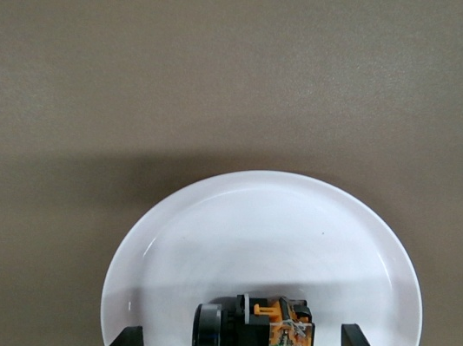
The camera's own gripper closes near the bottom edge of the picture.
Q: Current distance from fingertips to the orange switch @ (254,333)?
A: 1.7 centimetres
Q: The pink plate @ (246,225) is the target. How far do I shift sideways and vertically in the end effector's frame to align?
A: right 0.1 centimetres; up 4.6 centimetres
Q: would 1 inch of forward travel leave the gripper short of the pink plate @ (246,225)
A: yep
